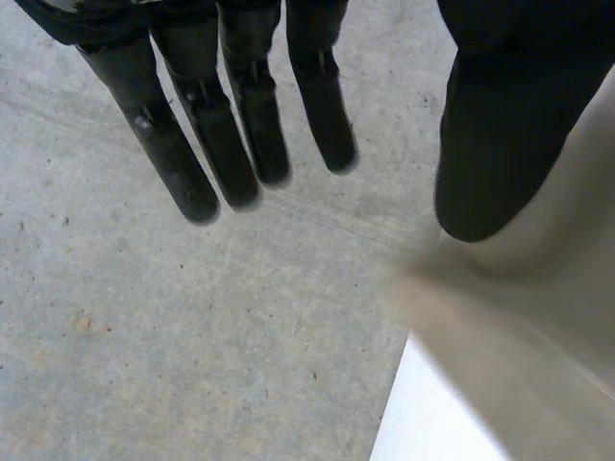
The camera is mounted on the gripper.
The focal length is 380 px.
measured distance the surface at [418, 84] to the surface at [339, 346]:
396 millimeters
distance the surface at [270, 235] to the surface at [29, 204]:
335 millimeters
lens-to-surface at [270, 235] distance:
518 millimeters
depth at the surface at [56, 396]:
478 millimeters
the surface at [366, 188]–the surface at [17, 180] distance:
485 millimeters
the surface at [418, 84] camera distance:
559 millimeters
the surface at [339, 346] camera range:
499 millimeters
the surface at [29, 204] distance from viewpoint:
514 millimeters
